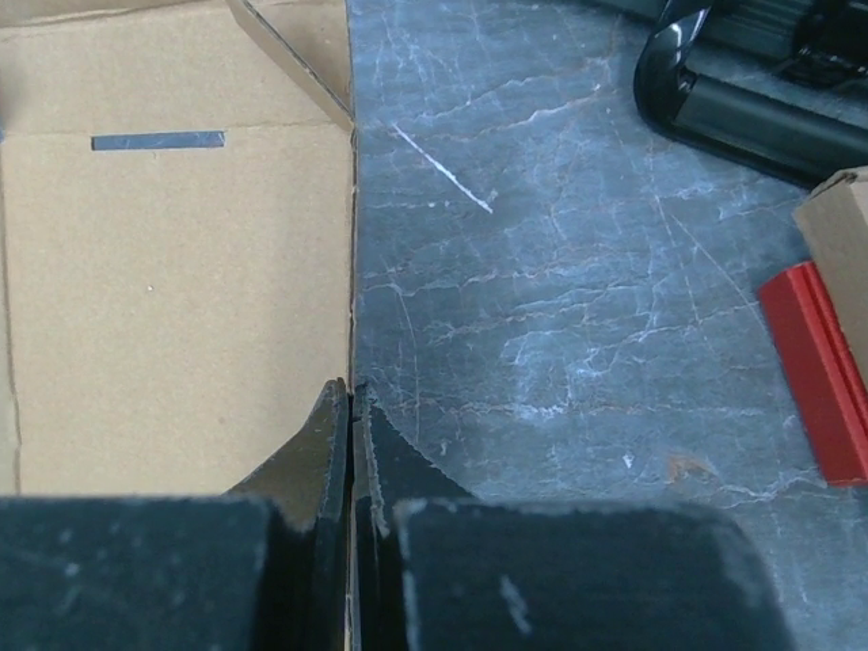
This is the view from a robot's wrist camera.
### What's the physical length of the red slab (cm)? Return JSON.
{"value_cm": 8.0}

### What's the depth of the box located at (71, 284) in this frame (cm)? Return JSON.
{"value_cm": 18.5}

